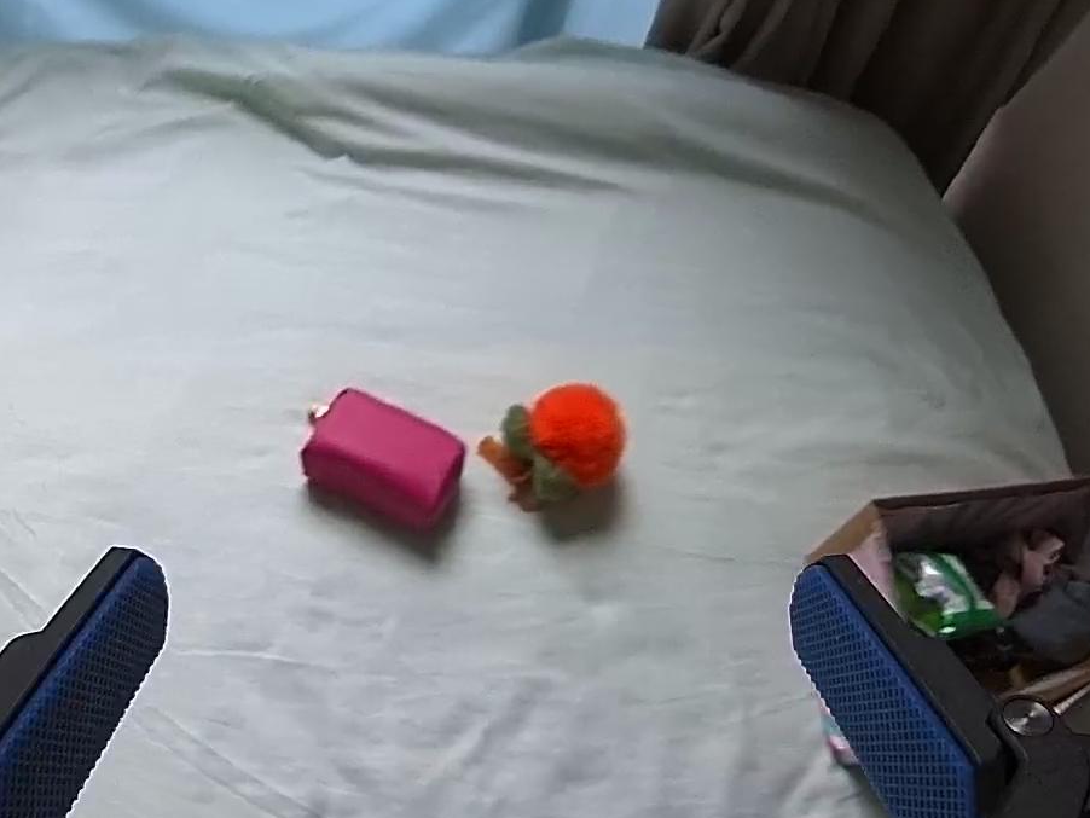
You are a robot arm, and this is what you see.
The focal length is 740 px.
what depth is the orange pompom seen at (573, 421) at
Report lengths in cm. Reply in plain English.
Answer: The camera is separated from the orange pompom seen at (573, 421) by 50.3 centimeters.
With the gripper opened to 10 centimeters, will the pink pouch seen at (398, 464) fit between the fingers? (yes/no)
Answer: Yes
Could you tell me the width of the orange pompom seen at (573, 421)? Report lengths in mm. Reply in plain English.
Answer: Width-wise, the orange pompom seen at (573, 421) comes in at 70 millimeters.
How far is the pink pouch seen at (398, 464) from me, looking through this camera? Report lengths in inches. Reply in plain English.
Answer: Along the camera's viewing axis, the pink pouch seen at (398, 464) is 19.3 inches out.
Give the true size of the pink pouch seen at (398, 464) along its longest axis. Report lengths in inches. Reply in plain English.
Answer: The physical length of the pink pouch seen at (398, 464) comes to roughly 4.1 inches.
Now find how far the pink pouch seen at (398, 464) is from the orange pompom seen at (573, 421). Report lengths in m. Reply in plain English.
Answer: The Euclidean distance from the orange pompom seen at (573, 421) to the pink pouch seen at (398, 464) measures 0.122 meters.
